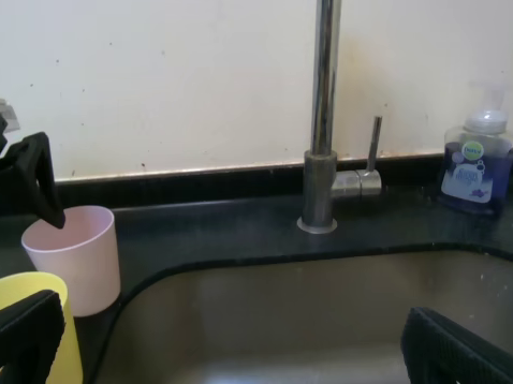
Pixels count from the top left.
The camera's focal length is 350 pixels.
### Exchanging the faucet @ x=327, y=185 with the yellow cup @ x=13, y=288, does the faucet @ x=327, y=185 travel toward the image's right or left side?
Left.

### Which side of the frame, right or left, holds the yellow cup @ x=13, y=288?
Left.

### Which of the faucet @ x=327, y=185 or the yellow cup @ x=13, y=288 has the larger y coordinate if y increases downward in the image?
The yellow cup.

